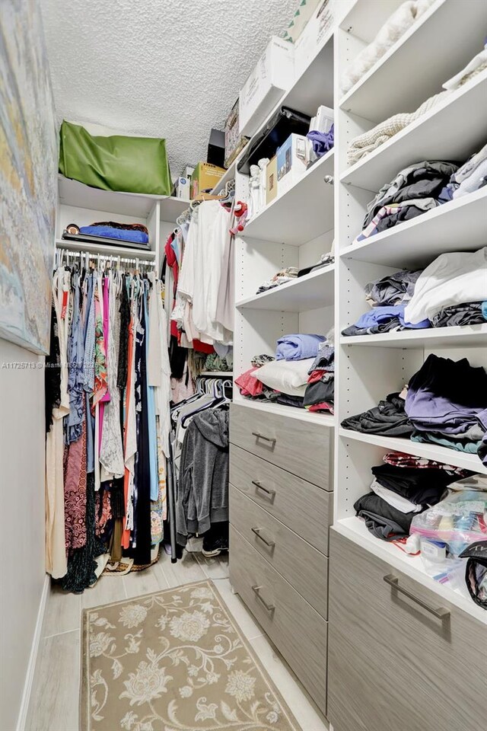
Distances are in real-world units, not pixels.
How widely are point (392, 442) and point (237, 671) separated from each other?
43.4 inches

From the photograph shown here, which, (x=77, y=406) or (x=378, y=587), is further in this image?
(x=77, y=406)

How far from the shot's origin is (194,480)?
191cm

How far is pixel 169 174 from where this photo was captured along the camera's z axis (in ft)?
7.21

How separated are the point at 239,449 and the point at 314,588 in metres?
0.66

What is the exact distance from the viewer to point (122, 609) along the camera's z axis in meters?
1.69

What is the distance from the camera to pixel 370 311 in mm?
1082

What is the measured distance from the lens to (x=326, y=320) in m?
1.71

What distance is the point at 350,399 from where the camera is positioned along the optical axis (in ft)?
3.67

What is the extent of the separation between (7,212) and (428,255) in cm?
108

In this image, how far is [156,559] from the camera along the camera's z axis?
2.07 meters

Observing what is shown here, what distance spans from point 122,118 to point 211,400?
5.61 feet

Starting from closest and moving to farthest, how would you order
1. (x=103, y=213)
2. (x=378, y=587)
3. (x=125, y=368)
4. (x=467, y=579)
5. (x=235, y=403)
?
1. (x=467, y=579)
2. (x=378, y=587)
3. (x=235, y=403)
4. (x=125, y=368)
5. (x=103, y=213)

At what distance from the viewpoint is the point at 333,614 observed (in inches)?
42.3

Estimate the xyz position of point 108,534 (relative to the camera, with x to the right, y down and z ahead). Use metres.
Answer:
(-0.76, 0.96, 2.04)

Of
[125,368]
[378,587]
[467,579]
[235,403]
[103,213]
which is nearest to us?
[467,579]

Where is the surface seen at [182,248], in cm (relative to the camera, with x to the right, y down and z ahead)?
(-37, -70, 217)

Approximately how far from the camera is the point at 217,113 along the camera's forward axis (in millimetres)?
2008

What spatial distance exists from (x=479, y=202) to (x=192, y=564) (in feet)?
6.99

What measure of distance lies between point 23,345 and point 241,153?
1.31m

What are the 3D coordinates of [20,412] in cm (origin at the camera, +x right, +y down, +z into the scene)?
(-72, 15, 116)

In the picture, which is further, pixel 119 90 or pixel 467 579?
pixel 119 90

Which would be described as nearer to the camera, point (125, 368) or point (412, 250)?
point (412, 250)
